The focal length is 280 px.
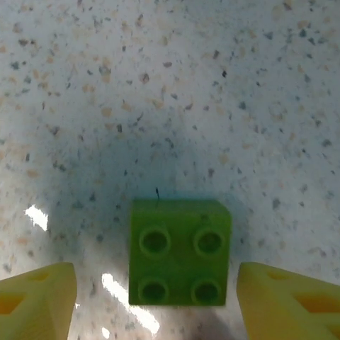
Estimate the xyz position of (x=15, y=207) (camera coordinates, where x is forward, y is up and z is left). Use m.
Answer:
(0.098, -0.014, 0.057)

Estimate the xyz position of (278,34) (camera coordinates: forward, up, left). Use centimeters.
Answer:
(9.9, 4.7, -3.8)

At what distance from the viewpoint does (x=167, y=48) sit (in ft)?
0.316

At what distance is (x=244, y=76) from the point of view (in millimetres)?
100

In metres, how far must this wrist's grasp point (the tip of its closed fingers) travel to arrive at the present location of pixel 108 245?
0.023

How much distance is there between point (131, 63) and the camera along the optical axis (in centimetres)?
9.6

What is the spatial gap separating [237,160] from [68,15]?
0.255 ft

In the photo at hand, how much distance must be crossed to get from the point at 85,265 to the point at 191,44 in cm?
8.9

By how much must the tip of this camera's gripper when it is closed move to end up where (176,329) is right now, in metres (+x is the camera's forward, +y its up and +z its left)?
(0.017, -0.028, -0.007)

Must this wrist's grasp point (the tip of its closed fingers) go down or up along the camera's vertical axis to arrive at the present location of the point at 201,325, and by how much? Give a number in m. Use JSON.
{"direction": "down", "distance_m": 0.027}

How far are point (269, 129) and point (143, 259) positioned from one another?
6.4cm

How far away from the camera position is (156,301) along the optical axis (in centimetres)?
8.6

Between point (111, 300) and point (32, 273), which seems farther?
point (111, 300)

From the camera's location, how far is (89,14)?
0.303ft

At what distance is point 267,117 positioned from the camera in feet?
0.336

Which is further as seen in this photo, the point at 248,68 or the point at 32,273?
the point at 248,68

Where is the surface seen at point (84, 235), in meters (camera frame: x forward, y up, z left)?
(0.102, -0.025, 0.032)

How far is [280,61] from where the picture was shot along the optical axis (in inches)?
3.95

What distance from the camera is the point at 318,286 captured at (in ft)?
0.240

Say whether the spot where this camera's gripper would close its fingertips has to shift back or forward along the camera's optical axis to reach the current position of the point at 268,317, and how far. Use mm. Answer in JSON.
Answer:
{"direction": "back", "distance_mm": 21}

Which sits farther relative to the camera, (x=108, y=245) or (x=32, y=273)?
(x=108, y=245)

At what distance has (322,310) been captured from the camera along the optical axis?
7.2cm

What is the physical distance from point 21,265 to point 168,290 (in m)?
0.059

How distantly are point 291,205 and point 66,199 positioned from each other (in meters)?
0.084
